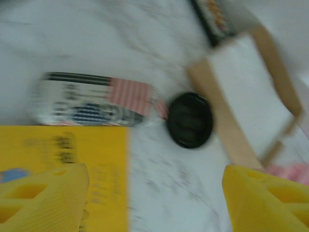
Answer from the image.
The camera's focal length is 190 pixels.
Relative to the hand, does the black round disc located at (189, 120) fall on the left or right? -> From what I can see, right.
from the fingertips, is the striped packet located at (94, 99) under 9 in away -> Yes
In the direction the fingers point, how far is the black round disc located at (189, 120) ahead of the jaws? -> Roughly 18.9 cm ahead of the tips.
